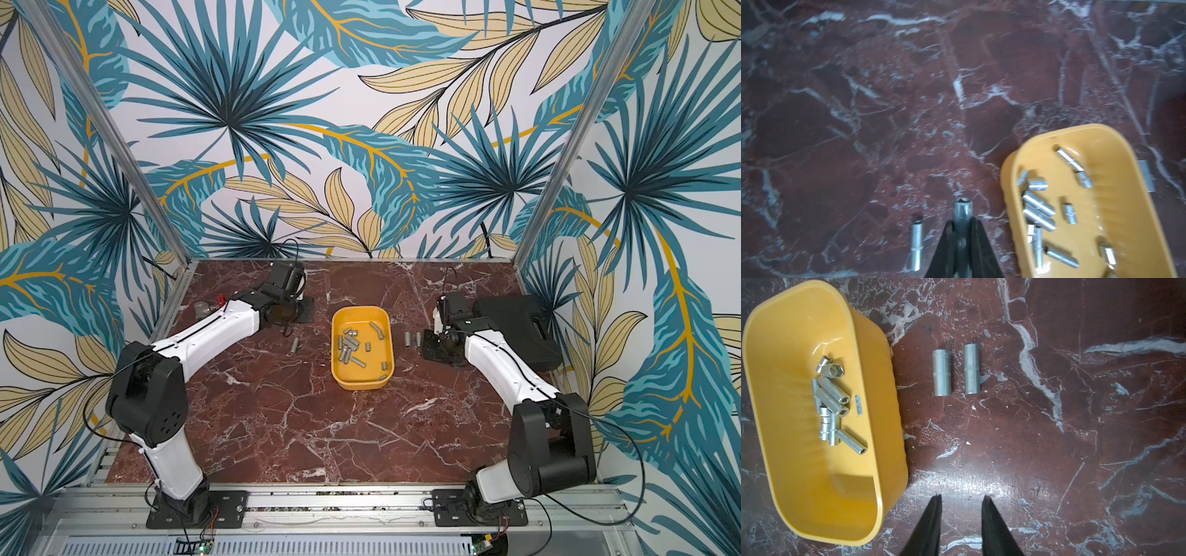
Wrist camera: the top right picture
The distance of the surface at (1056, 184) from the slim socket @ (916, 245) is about 21.0 cm.
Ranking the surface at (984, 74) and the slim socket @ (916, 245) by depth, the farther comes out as the surface at (984, 74).
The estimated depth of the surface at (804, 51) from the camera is 21.7 cm.
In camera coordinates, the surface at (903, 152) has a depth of 21.4 cm.
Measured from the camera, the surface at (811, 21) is 22.6 cm away.
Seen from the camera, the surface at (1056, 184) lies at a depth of 23.6 cm.
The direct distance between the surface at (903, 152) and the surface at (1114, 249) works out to 32.6 cm.
